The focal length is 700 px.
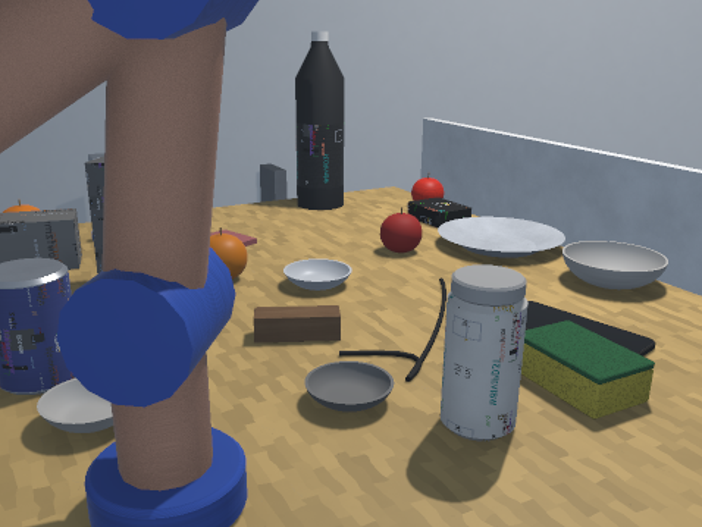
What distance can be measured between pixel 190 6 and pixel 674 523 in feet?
1.47

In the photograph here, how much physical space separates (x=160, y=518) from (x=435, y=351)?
14.46 inches

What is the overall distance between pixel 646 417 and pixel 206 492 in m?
0.39

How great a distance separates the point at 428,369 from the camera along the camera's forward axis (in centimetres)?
68.9

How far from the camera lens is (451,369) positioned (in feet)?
1.84

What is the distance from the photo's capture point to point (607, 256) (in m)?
0.98

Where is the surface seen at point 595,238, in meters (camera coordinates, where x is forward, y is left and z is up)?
(1.120, -0.392, 0.040)

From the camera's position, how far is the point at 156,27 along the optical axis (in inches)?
13.47

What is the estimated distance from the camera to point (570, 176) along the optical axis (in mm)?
1147

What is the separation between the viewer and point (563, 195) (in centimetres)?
116.7

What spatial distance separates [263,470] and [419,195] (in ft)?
2.69

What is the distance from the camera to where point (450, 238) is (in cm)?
106.3

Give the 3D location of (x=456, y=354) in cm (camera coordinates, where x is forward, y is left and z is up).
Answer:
(55.2, -8.3, -7.2)

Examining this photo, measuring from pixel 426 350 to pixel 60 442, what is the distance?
0.35 m

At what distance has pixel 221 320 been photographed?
45.5 centimetres

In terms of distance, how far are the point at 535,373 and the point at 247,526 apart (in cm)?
31.8

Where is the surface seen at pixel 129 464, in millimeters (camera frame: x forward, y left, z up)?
(449, 143, -130)

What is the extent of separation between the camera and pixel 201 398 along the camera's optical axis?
0.45 meters
